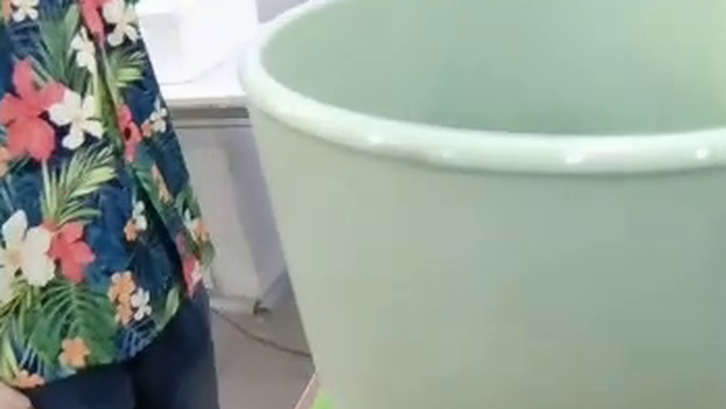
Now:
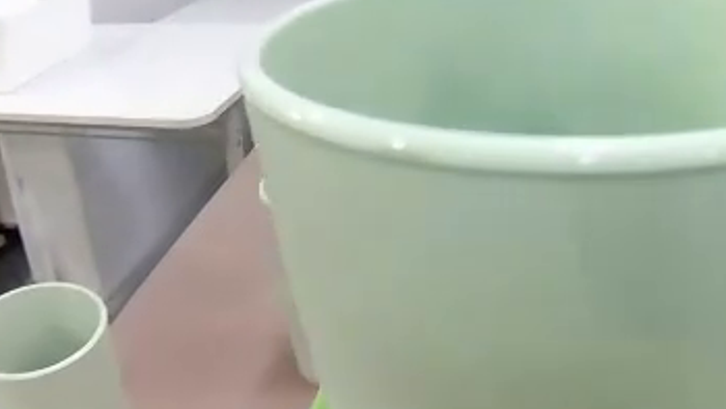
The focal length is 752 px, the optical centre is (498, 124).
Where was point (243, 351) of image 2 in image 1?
hidden
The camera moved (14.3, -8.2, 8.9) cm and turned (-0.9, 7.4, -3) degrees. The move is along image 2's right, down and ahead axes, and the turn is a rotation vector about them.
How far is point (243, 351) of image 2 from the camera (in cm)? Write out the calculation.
Same point in image 1: hidden, so can't triangulate
Depth ~ 57.5 cm
